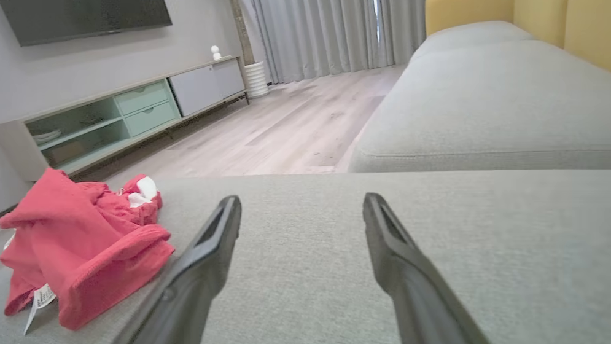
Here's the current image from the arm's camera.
> What distance is there between the spot at pixel 312,40 and the spot at pixel 333,70? Give it in feet. Format: JSON
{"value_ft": 1.4}
> Locate the garment and estimate the distance from the camera (feet). Format: JSON
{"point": [83, 241], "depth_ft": 0.9}
